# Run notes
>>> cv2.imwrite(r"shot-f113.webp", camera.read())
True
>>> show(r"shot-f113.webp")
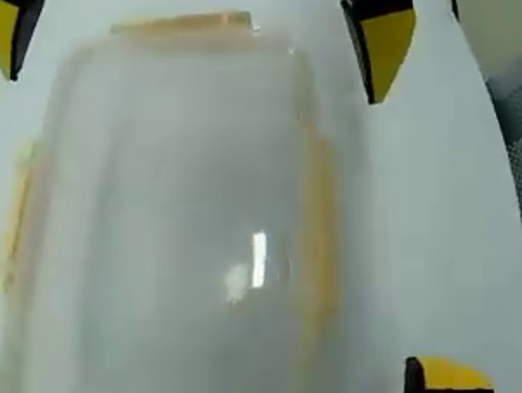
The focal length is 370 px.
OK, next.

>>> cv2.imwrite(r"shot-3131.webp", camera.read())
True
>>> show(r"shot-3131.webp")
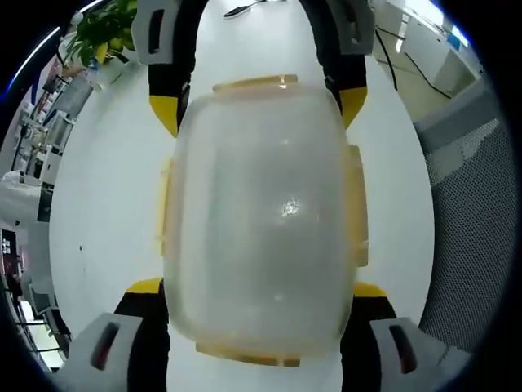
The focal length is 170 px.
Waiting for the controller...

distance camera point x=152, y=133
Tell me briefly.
Roughly 213 millimetres.
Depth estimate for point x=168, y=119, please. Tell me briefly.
97 millimetres or so.
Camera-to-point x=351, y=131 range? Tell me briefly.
The camera is 158 millimetres from point x=351, y=131.
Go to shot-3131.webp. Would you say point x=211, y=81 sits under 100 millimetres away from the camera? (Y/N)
N
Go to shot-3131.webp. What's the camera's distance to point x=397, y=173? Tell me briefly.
It's roughly 140 millimetres from the lens.
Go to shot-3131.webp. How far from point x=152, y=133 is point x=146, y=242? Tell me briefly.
It comes to 160 millimetres.
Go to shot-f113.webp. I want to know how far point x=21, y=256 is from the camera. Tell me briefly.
Close to 181 millimetres.
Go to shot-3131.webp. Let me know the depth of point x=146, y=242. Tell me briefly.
It's roughly 178 millimetres from the lens.
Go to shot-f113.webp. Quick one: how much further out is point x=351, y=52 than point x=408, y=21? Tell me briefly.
Estimated 116 millimetres.
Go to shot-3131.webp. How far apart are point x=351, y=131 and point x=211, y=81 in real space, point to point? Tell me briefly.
Around 212 millimetres, point to point.
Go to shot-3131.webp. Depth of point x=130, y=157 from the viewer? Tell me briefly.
Point x=130, y=157 sits about 215 millimetres away.
